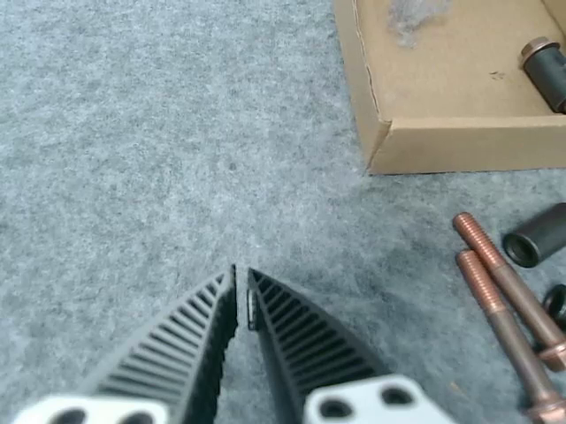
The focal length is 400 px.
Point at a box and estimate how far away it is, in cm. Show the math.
Pixel: (451, 103)
Endpoints: (349, 86), (534, 86)
Size in the image = 534 - 349 = 185 px
Real size: about 10.4 cm
Distance from the camera = focal length * real size / size in the image = 400 * 10.4 / 185 = 22.5 cm
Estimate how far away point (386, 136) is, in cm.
16.6
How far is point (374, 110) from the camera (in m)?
0.173
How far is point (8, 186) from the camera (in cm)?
19.1
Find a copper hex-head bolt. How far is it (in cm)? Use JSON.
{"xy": [511, 284], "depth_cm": 16.6}
